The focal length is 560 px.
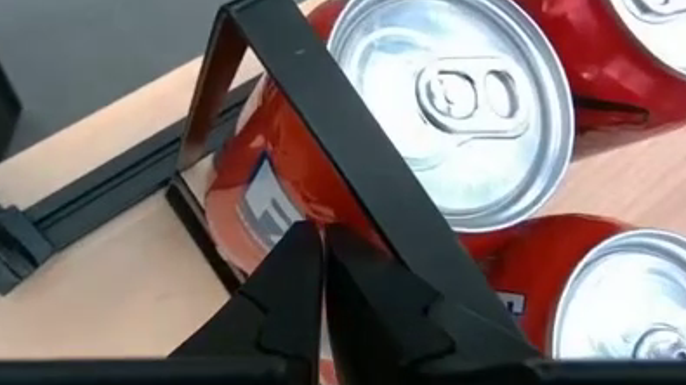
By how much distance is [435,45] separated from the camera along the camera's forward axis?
0.380 feet

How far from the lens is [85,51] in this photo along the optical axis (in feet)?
3.29

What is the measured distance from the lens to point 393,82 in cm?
11.1

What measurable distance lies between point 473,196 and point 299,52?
4.3cm

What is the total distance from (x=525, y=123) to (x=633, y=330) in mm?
46

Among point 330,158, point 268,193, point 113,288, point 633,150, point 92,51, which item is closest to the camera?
point 330,158

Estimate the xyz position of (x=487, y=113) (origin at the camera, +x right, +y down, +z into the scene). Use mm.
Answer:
(28, -16, 115)

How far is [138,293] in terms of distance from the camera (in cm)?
23.5

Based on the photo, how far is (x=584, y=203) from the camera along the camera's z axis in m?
0.28

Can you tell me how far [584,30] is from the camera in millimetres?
136

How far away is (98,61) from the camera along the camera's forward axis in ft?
3.31

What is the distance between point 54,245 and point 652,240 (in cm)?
19.8

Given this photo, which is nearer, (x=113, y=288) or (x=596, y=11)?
(x=596, y=11)

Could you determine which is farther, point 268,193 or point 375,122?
point 268,193

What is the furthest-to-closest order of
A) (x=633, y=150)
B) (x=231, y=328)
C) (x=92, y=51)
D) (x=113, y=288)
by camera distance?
(x=92, y=51)
(x=633, y=150)
(x=113, y=288)
(x=231, y=328)

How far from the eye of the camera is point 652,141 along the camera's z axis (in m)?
0.31

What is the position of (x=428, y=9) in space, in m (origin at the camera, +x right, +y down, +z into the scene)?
(0.017, -0.038, 0.116)

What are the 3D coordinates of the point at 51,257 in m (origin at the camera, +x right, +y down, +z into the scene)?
(-0.122, 0.028, 0.223)

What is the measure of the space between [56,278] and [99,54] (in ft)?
2.99

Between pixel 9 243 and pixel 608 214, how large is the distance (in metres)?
0.27

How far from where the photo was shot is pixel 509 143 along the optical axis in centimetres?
11.6

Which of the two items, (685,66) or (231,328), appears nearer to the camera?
(231,328)

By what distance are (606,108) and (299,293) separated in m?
0.10
